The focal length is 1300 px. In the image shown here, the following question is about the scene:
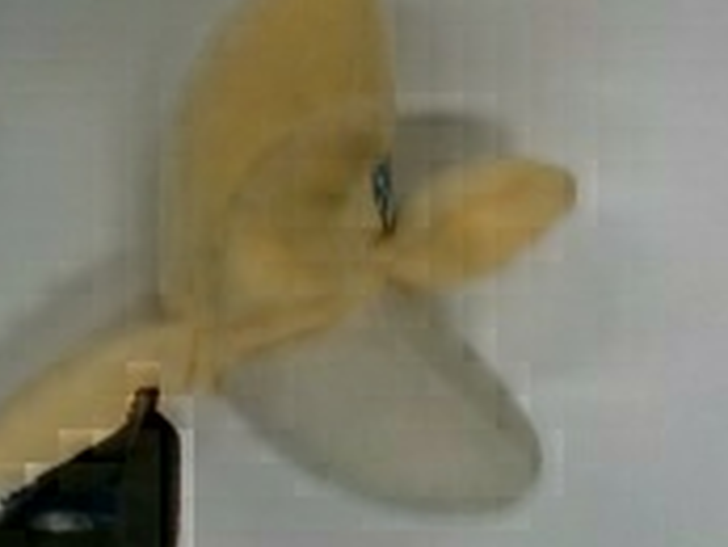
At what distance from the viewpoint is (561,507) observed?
26.2cm

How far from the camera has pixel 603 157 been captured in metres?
0.263

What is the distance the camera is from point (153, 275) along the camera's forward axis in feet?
0.845

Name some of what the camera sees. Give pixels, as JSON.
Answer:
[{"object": "banana", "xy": [309, 229]}]

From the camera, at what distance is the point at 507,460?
0.855 feet

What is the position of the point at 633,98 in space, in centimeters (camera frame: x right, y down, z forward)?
(5.3, -3.5, 26.3)

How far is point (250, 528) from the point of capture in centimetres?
25.9

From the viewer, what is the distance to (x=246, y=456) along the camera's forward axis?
0.259m

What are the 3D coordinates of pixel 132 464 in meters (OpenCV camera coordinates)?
(-0.024, 0.020, 0.136)

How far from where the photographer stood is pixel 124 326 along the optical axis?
256mm

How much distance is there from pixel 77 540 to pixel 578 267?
0.163 meters

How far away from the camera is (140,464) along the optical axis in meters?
0.136

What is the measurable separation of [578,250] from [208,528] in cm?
9.2
